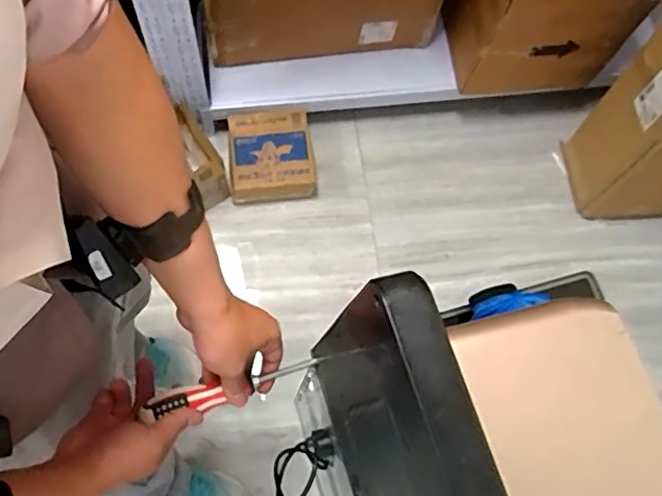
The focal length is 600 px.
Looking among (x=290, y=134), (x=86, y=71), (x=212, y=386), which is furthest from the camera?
(x=290, y=134)

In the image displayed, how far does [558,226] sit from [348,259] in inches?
20.99

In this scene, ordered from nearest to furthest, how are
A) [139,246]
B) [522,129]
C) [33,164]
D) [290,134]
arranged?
1. [33,164]
2. [139,246]
3. [290,134]
4. [522,129]

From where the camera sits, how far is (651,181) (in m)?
1.434

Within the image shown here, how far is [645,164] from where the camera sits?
4.324ft

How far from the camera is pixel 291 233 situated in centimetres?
150.1

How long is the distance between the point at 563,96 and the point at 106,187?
1527mm

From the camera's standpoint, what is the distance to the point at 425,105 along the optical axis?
5.249ft

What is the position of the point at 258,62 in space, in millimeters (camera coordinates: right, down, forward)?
(-181, -458, 1447)

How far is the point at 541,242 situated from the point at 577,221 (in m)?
0.098

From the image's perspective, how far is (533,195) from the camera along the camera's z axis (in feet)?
5.209

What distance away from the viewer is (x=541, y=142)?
167.3cm

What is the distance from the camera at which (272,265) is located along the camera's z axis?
4.903ft

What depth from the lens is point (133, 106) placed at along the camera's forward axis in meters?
0.382

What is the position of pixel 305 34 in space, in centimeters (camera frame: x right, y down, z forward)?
(-6.2, -51.1, 142.1)

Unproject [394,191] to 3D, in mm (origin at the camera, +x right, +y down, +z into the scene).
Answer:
(159, -146, 1551)

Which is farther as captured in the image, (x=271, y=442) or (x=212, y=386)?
(x=271, y=442)

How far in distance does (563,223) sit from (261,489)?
97.6 cm

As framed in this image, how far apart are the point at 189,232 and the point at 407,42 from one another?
3.953 ft

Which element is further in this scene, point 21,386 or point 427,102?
point 427,102

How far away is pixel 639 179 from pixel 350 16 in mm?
754

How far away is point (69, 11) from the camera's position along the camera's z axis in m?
0.298
